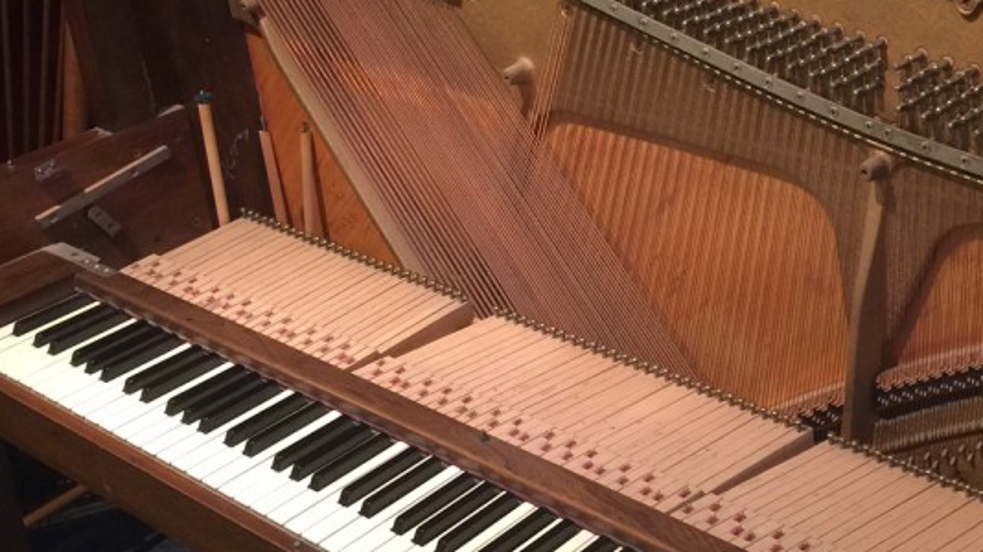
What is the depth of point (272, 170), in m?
2.48
